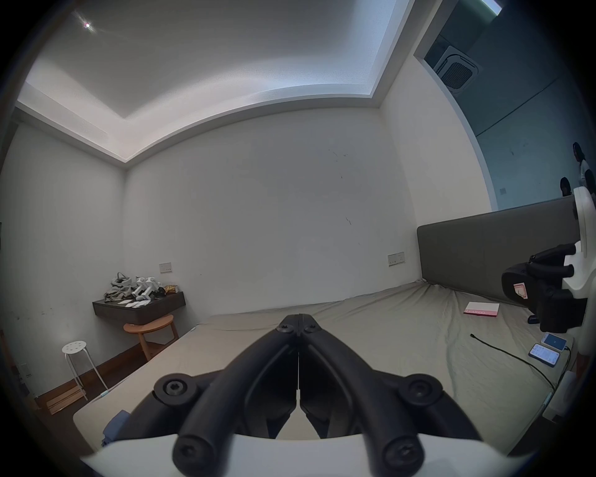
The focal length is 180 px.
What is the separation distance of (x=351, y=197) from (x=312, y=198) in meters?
0.34

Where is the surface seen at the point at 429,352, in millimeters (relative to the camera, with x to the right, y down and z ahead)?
(532, 456, 484)

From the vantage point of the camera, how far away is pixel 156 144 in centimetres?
133.7

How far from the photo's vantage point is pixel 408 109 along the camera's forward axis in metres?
1.06

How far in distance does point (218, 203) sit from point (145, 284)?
1.00 metres

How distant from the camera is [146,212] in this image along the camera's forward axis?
4.756ft

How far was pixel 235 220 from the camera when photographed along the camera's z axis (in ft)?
4.74

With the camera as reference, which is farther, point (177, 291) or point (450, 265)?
point (177, 291)

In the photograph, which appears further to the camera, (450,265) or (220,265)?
(220,265)

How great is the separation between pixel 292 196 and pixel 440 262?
52.57 inches

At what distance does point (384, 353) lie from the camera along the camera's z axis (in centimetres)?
59.2

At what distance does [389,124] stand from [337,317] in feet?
6.17

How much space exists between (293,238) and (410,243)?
3.532ft

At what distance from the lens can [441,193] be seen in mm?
1019

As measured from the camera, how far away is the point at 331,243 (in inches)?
56.13

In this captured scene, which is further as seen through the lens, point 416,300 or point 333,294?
point 333,294

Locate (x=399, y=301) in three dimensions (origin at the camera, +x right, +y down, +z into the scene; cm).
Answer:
(72.1, 44.3, 107.0)

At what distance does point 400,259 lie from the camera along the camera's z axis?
4.623 ft

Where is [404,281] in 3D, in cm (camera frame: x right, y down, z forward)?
(97.9, 38.3, 139.8)

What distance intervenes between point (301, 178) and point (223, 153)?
816 mm

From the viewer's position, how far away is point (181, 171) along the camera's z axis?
4.819 feet
